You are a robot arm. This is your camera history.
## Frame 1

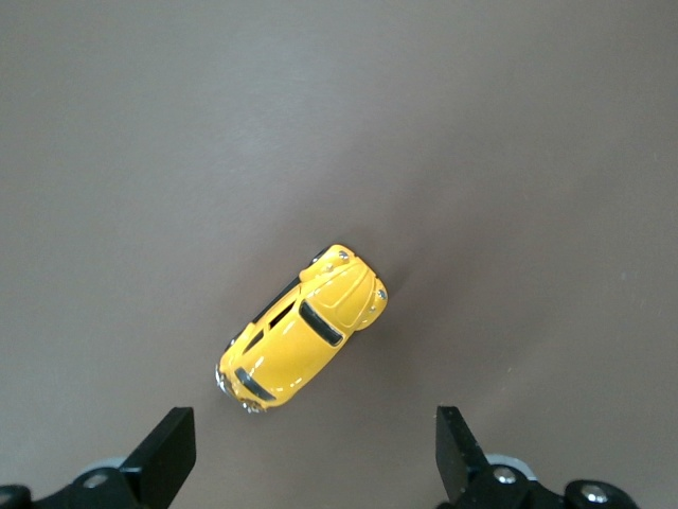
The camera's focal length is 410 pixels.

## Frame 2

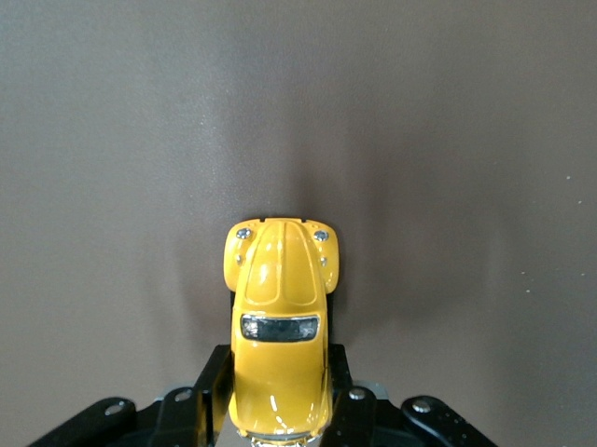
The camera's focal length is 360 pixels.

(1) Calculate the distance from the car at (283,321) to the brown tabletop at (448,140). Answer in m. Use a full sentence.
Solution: distance from the car at (283,321) to the brown tabletop at (448,140) is roughly 0.101 m
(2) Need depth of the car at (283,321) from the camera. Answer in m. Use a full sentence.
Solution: The distance between the lens and the car at (283,321) is 0.131 m.
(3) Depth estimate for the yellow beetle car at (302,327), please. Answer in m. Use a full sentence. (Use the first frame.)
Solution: Along the camera's viewing axis, the yellow beetle car at (302,327) is 0.204 m out.
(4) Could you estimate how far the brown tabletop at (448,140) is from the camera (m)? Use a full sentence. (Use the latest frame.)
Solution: Measured from the camera, the brown tabletop at (448,140) is 0.151 m away.
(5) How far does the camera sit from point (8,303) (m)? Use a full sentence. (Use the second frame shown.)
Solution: The estimated depth of point (8,303) from the camera is 0.163 m.
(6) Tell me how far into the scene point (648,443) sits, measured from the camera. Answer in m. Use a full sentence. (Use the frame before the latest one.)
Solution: Along the camera's viewing axis, point (648,443) is 0.267 m out.
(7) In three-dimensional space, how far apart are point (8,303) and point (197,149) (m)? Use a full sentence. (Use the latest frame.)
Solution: The real-world distance between point (8,303) and point (197,149) is approximately 0.113 m.
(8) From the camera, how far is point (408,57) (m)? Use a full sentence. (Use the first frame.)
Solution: The picture puts point (408,57) at a depth of 0.214 m.
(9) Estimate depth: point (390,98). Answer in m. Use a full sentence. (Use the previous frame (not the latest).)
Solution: The distance between the lens and point (390,98) is 0.218 m.
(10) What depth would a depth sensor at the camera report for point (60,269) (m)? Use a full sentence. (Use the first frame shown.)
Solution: Point (60,269) sits 0.224 m from the camera.
